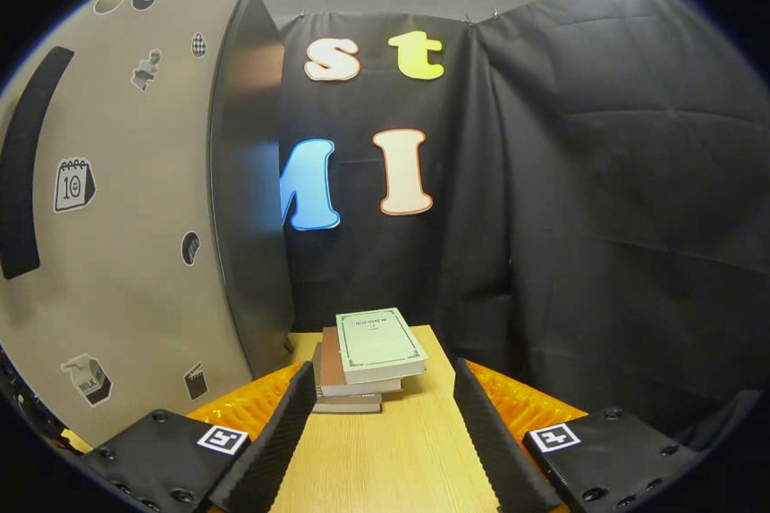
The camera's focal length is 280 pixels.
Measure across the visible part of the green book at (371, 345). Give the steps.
Physical size: about 15.7 cm
Opposite edges: (339, 350), (415, 339)
Size in pixels = sqrt((415 - 339)^2 + (350 - 339)^2) = 77 px
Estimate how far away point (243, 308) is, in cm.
38.0
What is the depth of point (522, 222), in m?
0.752
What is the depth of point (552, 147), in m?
0.642
